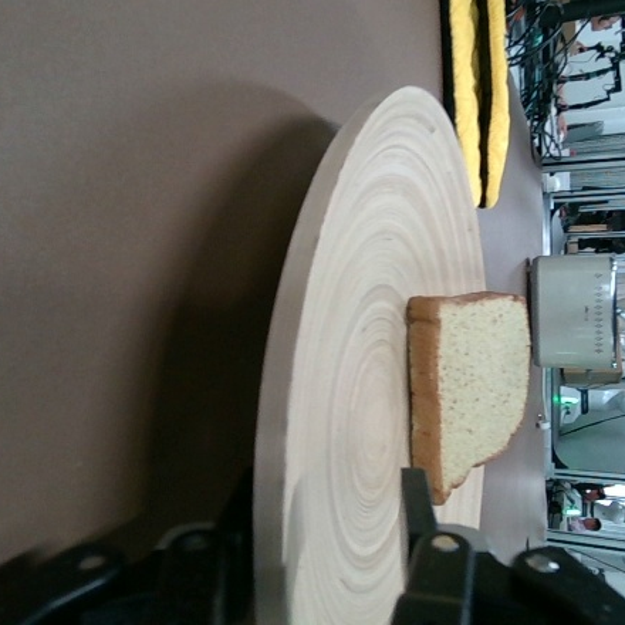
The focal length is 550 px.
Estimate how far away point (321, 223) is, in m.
0.144
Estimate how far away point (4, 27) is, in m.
0.109
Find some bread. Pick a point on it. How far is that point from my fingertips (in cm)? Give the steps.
Where the fingertips would meet: pixel (336, 498), depth ≈ 16.4 cm
Bread: pixel (469, 341), depth ≈ 32.9 cm
Forward = object depth - fingertip depth = 32.9 - 16.4 = 16.5 cm
Right of the fingertips ≈ 6.9 cm
Down from the fingertips ≈ -3.2 cm
Total distance = √(forward² + right² + down²) = √(16.5² + 6.9² + (-3.2)²) = 18.2 cm
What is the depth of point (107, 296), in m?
0.131
